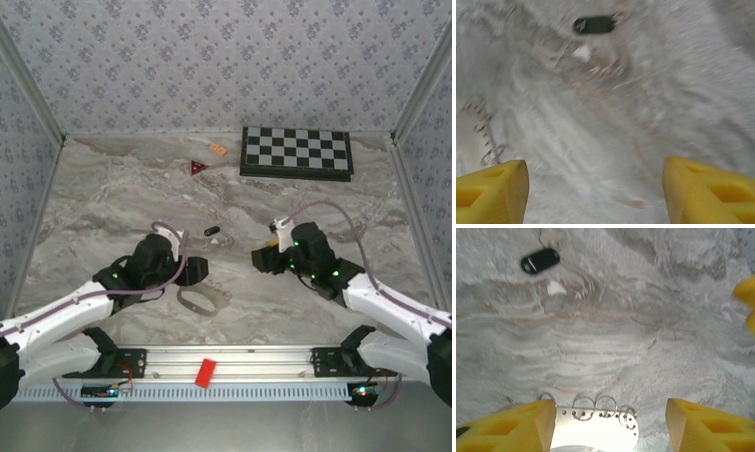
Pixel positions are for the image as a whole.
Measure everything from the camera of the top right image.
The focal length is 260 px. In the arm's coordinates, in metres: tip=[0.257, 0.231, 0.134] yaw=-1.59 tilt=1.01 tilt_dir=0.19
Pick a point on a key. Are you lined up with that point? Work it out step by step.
Key: at (593, 25)
Going straight down, the gripper lands at: (646, 198)
Error right in the image ≈ -0.034 m
Error up in the image ≈ 0.171 m
Image right, in the arm's axes = (cos(yaw), sin(yaw)) = (cos(-1.59), sin(-1.59)) = (-0.019, -1.000)
Image up, in the arm's axes = (-sin(yaw), cos(yaw)) = (1.000, -0.019)
Move = error right × image right + error up × image up = -0.034 × (-0.019, -1.000) + 0.171 × (1.000, -0.019) = (0.172, 0.031) m
Target = tip + move = (0.257, 0.231) + (0.172, 0.031) = (0.429, 0.262) m
Length of the move = √(0.172² + 0.031²) = 0.175 m
Lined up (within 0.02 m)? 0.175 ≥ 0.02, so no
